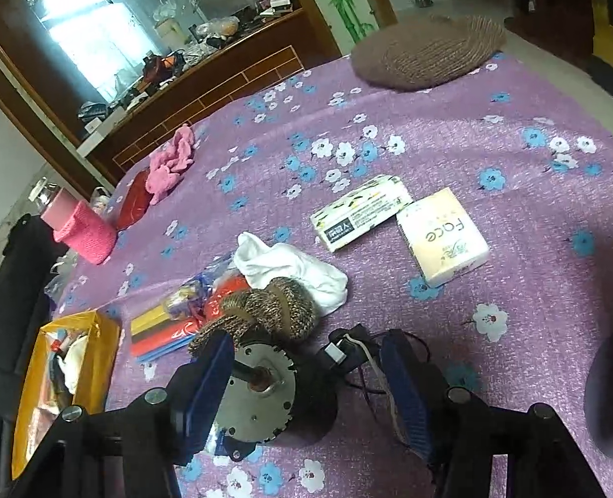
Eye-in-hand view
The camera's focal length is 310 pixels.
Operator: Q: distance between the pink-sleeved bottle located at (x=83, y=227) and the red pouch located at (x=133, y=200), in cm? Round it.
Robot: 11 cm or so.
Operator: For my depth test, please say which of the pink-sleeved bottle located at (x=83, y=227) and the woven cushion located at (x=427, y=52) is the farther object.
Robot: The pink-sleeved bottle, it's more distant.
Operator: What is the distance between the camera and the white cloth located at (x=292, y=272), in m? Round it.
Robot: Around 0.20 m.
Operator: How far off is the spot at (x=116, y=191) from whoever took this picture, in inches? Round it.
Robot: The depth is 25 in.
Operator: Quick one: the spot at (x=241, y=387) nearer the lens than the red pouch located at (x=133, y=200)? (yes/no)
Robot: Yes
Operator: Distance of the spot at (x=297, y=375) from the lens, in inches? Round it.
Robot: Around 5 in.
